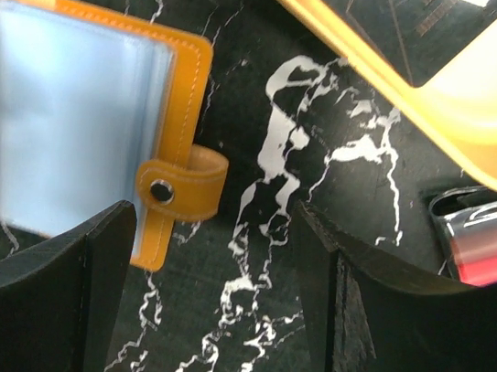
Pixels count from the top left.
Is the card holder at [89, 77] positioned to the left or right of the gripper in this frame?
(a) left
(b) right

a

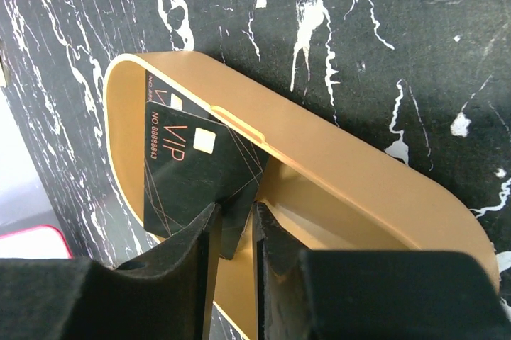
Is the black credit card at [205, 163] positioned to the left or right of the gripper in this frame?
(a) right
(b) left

b

